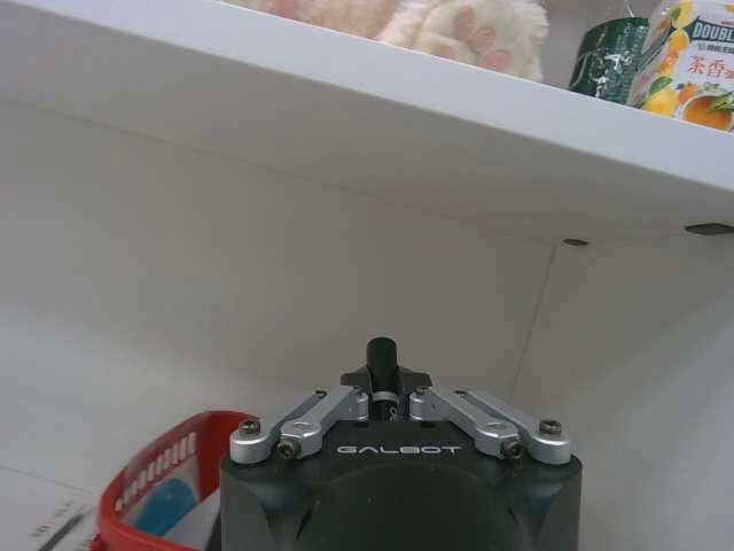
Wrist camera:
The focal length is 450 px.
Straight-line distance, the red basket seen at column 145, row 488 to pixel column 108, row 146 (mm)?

roughly 290mm

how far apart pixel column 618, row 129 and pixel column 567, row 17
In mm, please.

roughly 296mm

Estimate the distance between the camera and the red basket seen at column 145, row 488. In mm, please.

roughly 290mm

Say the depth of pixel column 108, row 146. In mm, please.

roughly 398mm

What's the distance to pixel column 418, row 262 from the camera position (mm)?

roughly 389mm

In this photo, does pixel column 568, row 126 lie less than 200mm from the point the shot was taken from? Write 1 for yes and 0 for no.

1

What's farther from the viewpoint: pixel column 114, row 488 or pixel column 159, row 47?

pixel column 114, row 488

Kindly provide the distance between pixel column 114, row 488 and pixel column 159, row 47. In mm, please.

roughly 229mm

